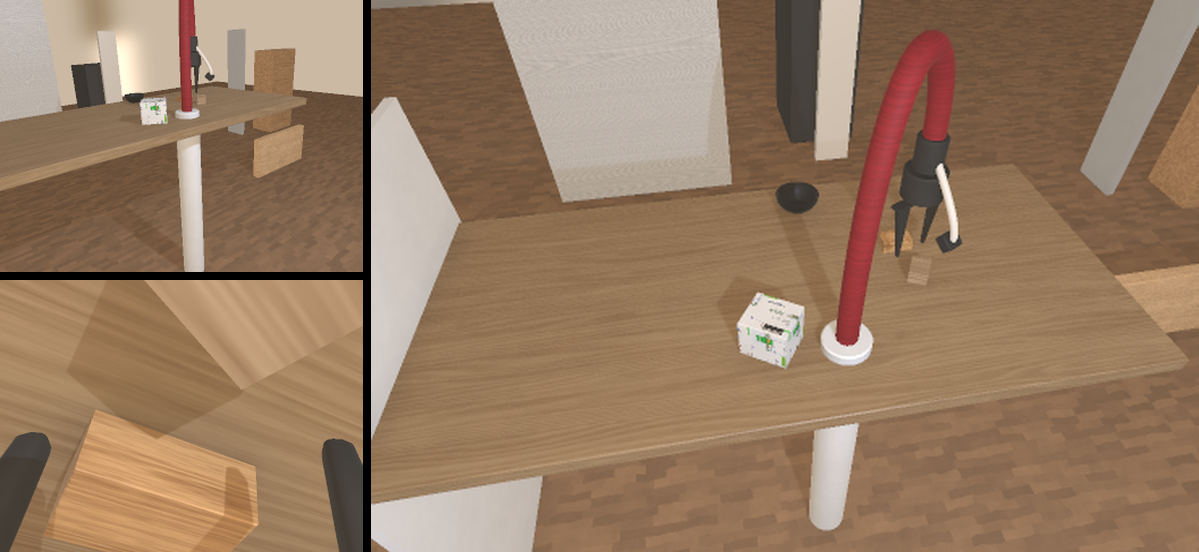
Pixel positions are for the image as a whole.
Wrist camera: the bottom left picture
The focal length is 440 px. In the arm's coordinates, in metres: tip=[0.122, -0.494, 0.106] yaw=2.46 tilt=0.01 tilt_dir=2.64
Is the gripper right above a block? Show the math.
Block: pixel (153, 497)
Spot straight below the gripper: (195, 360)
Offset right in the picture ≈ -0.012 m
Offset up in the picture ≈ -0.034 m
Picture right, in the arm's axes = (cos(yaw), sin(yaw)) = (cos(2.46), sin(2.46)) = (-0.777, 0.630)
Picture up, in the arm's axes = (-sin(yaw), cos(yaw)) = (-0.630, -0.777)
Move = offset right × picture right + offset up × picture up = -0.012 × (-0.777, 0.630) + (-0.034) × (-0.630, -0.777) = (0.031, 0.019) m
Target = tip + move = (0.122, -0.494) + (0.031, 0.019) = (0.153, -0.475) m
Distance to move = √(0.031² + 0.019²) = 0.036 m
Lined up (within 0.02 m)? 0.036 ≥ 0.02, so no
